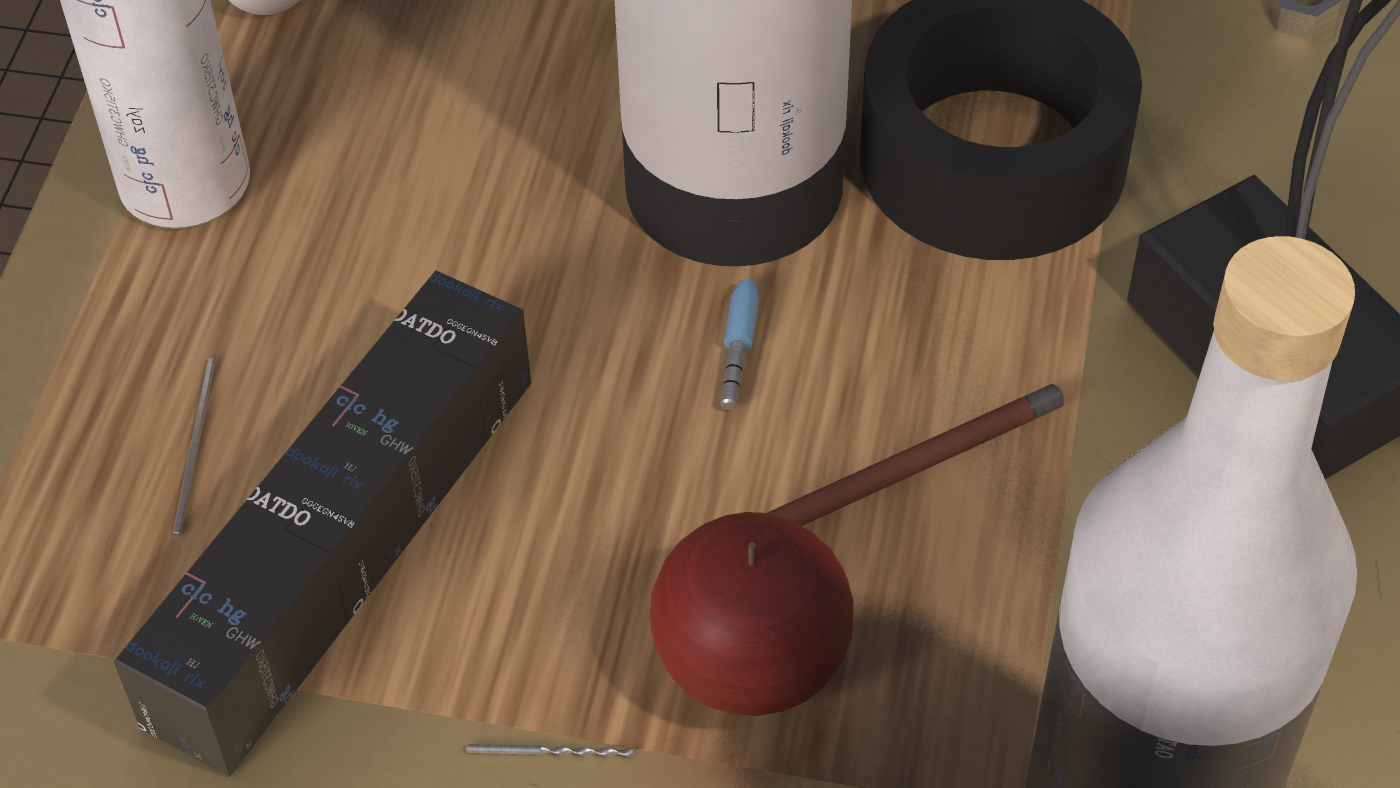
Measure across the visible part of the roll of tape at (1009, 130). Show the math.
Real size ≈ 10.5 cm
Edge pixels: (861, 130), (1134, 130)
Size in the image = 1134 − 861 = 273 px
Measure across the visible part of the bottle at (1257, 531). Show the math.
Real size ≈ 7.1 cm
Edge pixels: (1087, 498), (1353, 550)
Size in the image = √((1353 − 1087)² + (550 − 498)²) = 271 px
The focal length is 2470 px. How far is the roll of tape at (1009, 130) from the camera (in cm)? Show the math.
Distance from the camera = focal length × real size ÷ size in the image = 2470 × 10.5 ÷ 273 = 95.0 cm
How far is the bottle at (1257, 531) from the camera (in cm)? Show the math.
Distance from the camera = focal length × real size ÷ size in the image = 2470 × 7.1 ÷ 271 = 64.7 cm
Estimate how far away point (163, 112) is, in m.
0.931
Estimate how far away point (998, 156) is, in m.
0.941
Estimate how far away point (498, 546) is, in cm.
89.5
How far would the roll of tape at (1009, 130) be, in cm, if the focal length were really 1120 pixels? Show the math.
Distance from the camera = focal length × real size ÷ size in the image = 1120 × 10.5 ÷ 273 = 43.1 cm
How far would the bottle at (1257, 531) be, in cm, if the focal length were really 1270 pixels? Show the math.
Distance from the camera = focal length × real size ÷ size in the image = 1270 × 7.1 ÷ 271 = 33.3 cm
